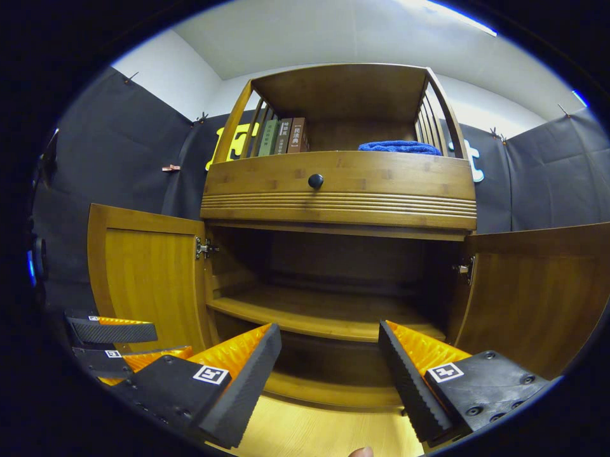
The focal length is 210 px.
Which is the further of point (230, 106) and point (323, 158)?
point (230, 106)

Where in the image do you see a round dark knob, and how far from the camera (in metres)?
[316, 181], 0.318 metres

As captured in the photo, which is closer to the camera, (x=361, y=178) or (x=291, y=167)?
(x=361, y=178)

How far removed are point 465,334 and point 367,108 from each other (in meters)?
0.816

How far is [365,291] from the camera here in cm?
63.5

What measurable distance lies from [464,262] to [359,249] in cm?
41.1

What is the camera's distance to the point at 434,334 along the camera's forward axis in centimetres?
28.7

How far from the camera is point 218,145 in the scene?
1.456ft

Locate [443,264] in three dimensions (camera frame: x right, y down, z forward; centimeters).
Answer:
(31.1, 9.2, 37.7)

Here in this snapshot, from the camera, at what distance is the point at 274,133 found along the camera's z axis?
620 millimetres

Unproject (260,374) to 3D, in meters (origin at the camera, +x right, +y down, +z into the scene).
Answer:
(-0.028, 0.092, 0.085)

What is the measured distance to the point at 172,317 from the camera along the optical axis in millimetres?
304

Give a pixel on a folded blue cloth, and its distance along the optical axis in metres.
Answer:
[399,147], 0.374 metres

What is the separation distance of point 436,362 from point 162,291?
15.88 inches

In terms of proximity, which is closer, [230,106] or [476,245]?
[476,245]

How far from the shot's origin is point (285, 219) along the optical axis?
341 millimetres

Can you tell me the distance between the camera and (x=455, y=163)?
0.881 feet

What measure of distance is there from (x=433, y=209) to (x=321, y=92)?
1.941 ft

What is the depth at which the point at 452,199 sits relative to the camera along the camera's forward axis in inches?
10.42
